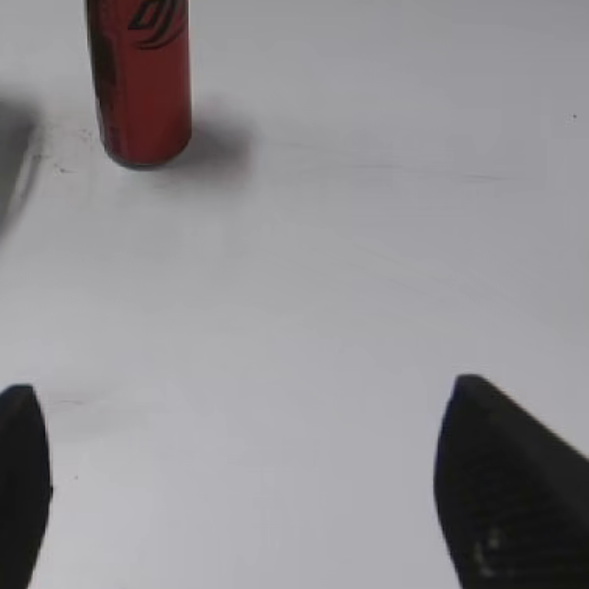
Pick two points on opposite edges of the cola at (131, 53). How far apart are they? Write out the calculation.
True size ≈ 5.0 cm
Endpoints: (91, 54), (188, 52)
Size in the image = √((188 - 91)² + (54 - 52)²) = 97 px
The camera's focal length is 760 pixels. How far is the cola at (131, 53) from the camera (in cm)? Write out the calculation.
Distance = focal length × true size / size in the image = 760 × 5.0 / 97 = 39.2 cm
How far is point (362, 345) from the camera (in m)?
0.381
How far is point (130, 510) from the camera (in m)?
0.326
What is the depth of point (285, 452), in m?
0.344
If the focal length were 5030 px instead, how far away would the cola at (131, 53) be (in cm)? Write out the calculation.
Distance = focal length × true size / size in the image = 5030 × 5.0 / 97 = 259.3 cm
